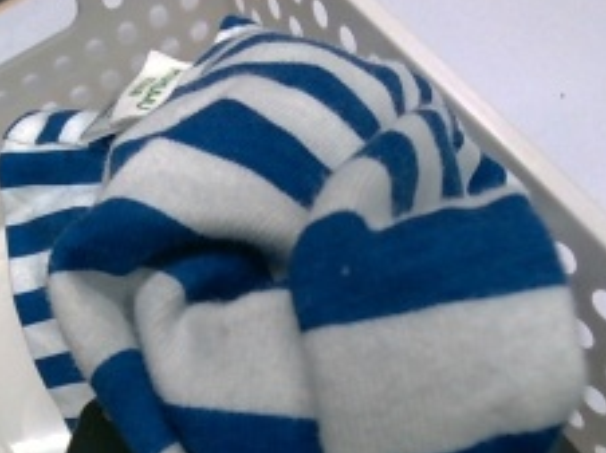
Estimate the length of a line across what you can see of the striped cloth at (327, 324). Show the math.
Actual size ≈ 4.9 cm
Opposite edges: (125, 433), (531, 215)
Size in the image = √((531 − 125)² + (433 − 215)²) = 461 px
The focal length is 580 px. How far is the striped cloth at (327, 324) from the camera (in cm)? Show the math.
Distance from the camera = focal length × actual size / size in the image = 580 × 4.9 / 461 = 6.2 cm
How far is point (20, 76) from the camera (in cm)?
23.6
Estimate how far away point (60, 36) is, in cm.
23.1
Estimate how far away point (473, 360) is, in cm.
5.3
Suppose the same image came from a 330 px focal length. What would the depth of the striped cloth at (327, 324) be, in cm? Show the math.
Distance from the camera = focal length × actual size / size in the image = 330 × 4.9 / 461 = 3.5 cm
